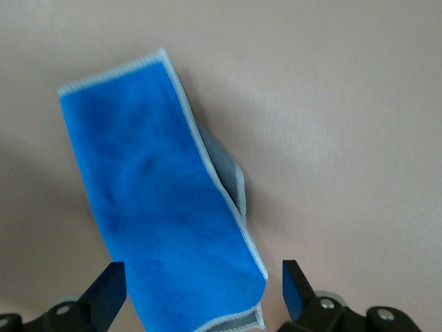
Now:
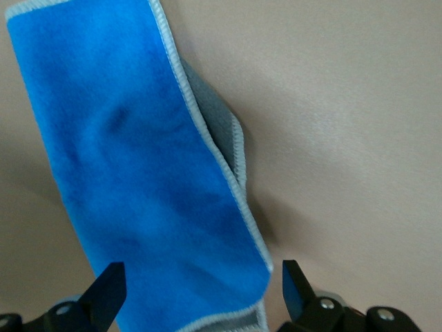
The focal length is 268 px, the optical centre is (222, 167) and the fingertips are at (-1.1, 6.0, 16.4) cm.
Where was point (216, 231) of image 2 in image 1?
[225, 252]
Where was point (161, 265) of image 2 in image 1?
[179, 280]
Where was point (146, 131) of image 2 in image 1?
[168, 176]
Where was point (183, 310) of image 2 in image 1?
[197, 315]
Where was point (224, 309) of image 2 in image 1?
[230, 311]
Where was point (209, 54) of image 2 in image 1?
[218, 119]
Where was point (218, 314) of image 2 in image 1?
[226, 315]
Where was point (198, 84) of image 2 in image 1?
[210, 142]
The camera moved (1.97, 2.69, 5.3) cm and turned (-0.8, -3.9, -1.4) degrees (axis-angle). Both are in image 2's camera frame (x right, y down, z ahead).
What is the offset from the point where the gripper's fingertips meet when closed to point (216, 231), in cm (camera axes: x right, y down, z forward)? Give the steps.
Same point in image 1: (225, 252)
Lens distortion: small
Corrected for the turn = (225, 252) rotated by (0.8, 3.9, 1.4) degrees = (241, 248)
Parallax in x = 241 − 216 = 25 px
Pixels from centre = 241 − 222 = 19 px
Depth = (focal length × move right − pixels from centre × move ahead) ÷ parallax = (268 × 1.97 − 19 × 5.3) ÷ 25 = (527.96 − 100.7) ÷ 25 = 427.26 ÷ 25 = 17.1 cm
Right of the camera = (x − centre x) × depth ÷ focal length = (216 − 222) × 17.1 ÷ 268 = -0.4 cm
Down from the camera = (y − centre y) × depth ÷ focal length = (231 − 167) × 17.1 ÷ 268 = 4.1 cm
From the fingertips = (right, down, depth) − fingertips = (-0.4, 4.1, 17.1) − (-1.1, 6.0, 16.4) = (0.7, -1.9, 0.7) cm
Between the fingers? maybe
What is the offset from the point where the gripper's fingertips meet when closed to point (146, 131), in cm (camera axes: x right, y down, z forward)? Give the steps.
Same point in image 1: (168, 176)
Lens distortion: small
Corrected for the turn = (168, 176) rotated by (0.8, 3.9, 1.4) degrees = (187, 171)
Parallax in x = 187 − 146 = 41 px
Pixels from centre = 187 − 222 = -35 px
Depth = (focal length × move right − pixels from centre × move ahead) ÷ parallax = (268 × 1.97 − (-35) × 5.3) ÷ 41 = (527.96 − (-185.5)) ÷ 41 = 713.46 ÷ 41 = 17.4 cm
Right of the camera = (x − centre x) × depth ÷ focal length = (146 − 222) × 17.4 ÷ 268 = -4.9 cm
Down from the camera = (y − centre y) × depth ÷ focal length = (131 − 167) × 17.4 ÷ 268 = -2.3 cm
From the fingertips = (right, down, depth) − fingertips = (-4.9, -2.3, 17.4) − (-1.1, 6.0, 16.4) = (-3.8, -8.3, 1.0) cm
Between the fingers? no
